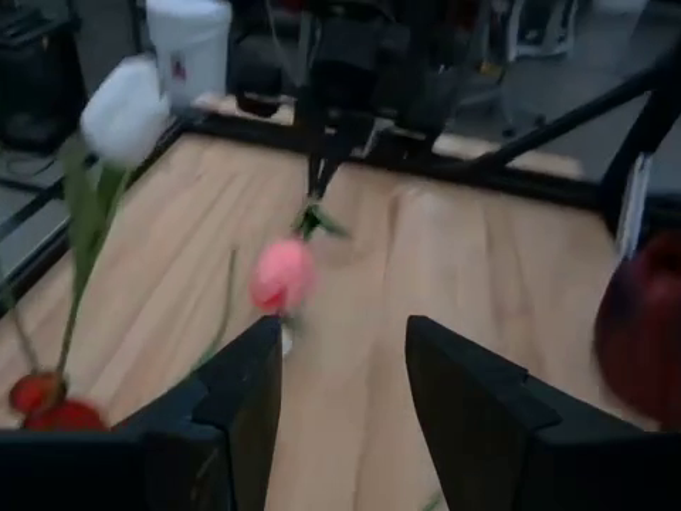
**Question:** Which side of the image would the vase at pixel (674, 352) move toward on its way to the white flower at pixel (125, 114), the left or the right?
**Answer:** left

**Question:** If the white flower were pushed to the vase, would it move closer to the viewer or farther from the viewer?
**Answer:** closer

